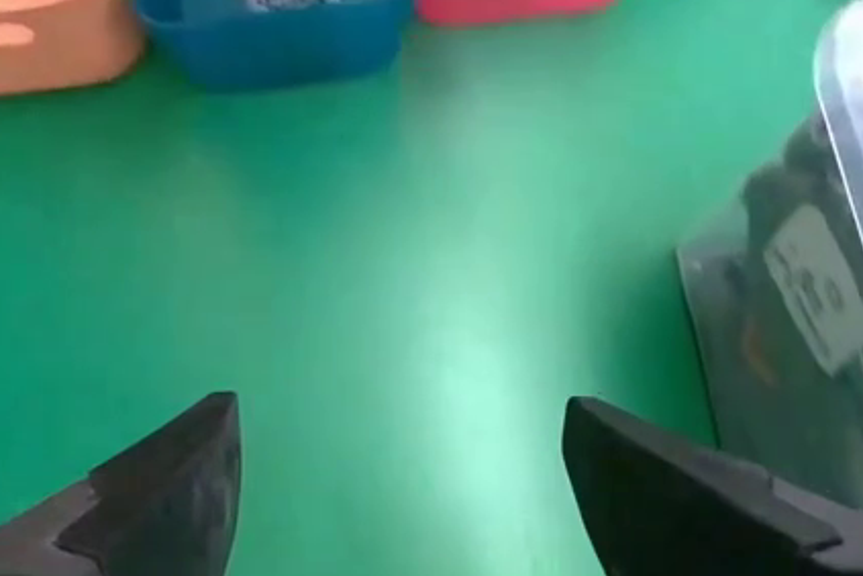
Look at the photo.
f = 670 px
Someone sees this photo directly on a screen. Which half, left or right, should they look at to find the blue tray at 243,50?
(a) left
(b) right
a
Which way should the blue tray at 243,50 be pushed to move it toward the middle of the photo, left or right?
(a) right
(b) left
a
